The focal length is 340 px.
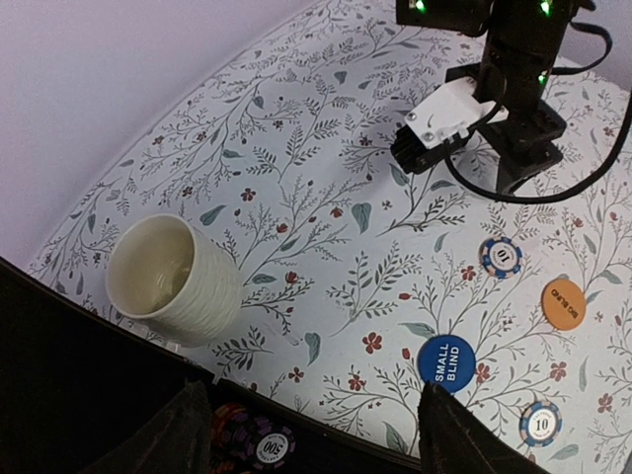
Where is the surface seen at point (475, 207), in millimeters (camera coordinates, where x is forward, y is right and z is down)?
(304, 159, -24)

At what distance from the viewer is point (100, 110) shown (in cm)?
39.4

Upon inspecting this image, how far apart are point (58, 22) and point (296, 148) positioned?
1.166 ft

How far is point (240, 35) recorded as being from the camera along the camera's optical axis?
0.513 meters

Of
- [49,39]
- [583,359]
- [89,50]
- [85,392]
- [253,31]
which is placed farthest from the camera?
[253,31]

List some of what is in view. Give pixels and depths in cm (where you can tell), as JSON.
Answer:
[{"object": "mug", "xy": [174, 280]}, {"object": "purple chip", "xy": [259, 445], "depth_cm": 20.7}]

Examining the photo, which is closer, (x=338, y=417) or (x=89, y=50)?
(x=338, y=417)

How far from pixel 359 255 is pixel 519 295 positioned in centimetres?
15.2

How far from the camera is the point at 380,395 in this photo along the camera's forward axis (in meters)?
0.243

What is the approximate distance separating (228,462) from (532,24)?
0.370 m

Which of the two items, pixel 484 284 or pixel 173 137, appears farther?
pixel 173 137

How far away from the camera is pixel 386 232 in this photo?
30.9cm

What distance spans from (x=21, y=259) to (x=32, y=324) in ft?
1.226

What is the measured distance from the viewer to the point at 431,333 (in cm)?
25.9

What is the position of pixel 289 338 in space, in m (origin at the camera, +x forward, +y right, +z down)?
(0.279, -0.020, 0.091)

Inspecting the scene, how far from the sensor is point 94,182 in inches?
16.86

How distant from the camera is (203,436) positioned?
0.087 meters

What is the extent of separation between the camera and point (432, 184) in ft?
1.068
